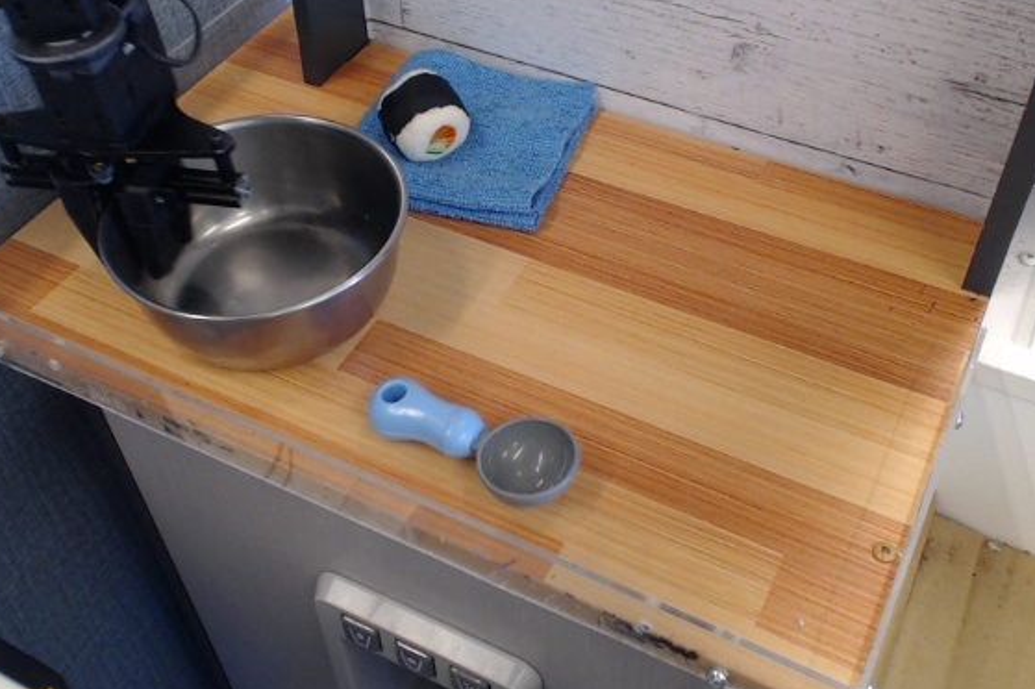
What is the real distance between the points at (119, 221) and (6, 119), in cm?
5.8
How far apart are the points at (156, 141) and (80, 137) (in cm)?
2.8
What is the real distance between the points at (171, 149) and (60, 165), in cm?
5.4
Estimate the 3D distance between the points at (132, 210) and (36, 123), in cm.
5.1
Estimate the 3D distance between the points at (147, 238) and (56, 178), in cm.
4.1
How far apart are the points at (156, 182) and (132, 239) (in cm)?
5.4
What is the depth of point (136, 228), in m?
0.453
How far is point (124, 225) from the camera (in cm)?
47.6
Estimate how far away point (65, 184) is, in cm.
44.4
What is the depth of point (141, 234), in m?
0.455
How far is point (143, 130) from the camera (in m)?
0.439
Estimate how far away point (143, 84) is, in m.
0.438
